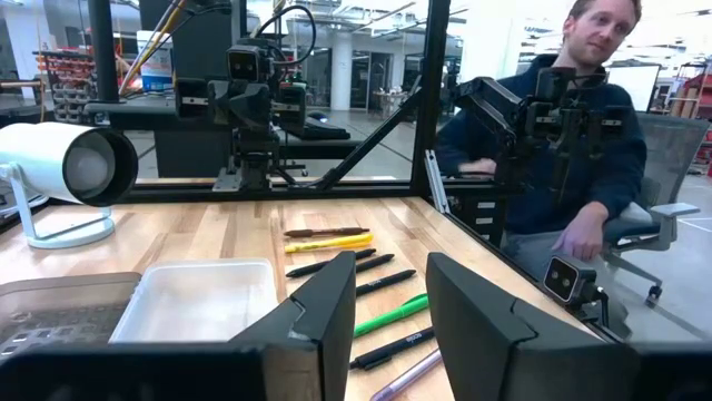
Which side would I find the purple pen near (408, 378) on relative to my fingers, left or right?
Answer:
Right for the purple pen near (408, 378).
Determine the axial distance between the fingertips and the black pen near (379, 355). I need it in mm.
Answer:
About 180 millimetres along the axis.
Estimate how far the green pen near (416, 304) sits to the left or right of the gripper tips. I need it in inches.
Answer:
Should be 2.2 inches to the right.
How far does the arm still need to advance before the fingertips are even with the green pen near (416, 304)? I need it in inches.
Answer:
10.3 inches forward.
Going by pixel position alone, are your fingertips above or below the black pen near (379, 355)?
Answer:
The fingertips appear above the black pen near (379, 355) in the photo.
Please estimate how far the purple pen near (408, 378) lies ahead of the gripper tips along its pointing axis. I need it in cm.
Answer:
15.0 centimetres forward.
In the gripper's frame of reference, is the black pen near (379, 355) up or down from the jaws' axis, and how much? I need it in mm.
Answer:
Move the gripper 201 millimetres down.
